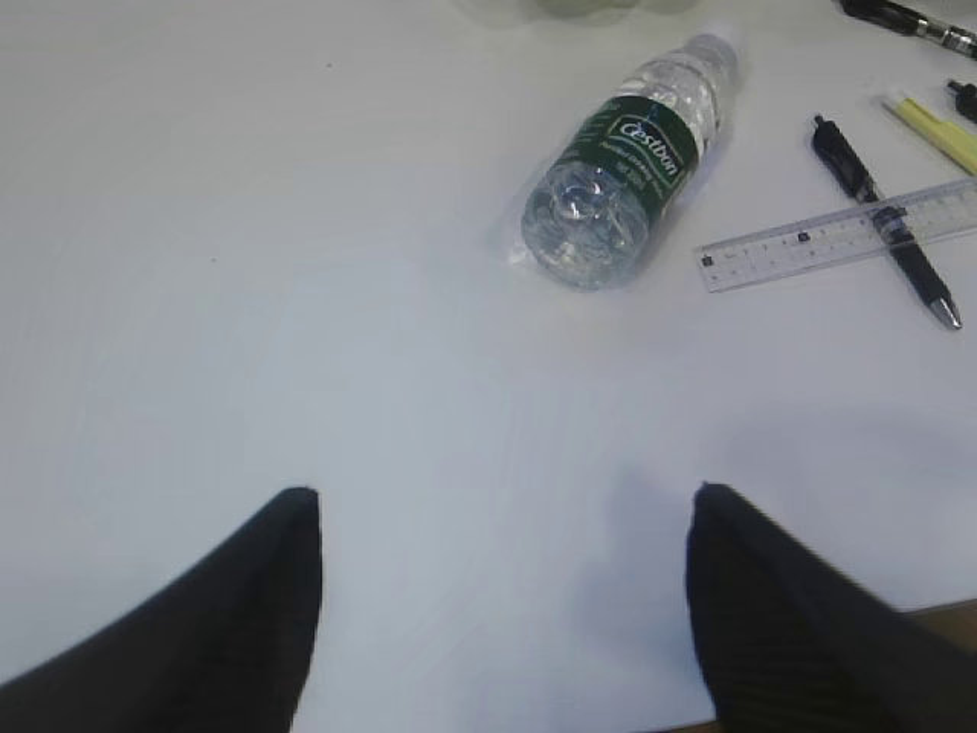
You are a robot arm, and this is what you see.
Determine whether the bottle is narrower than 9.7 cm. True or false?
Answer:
True
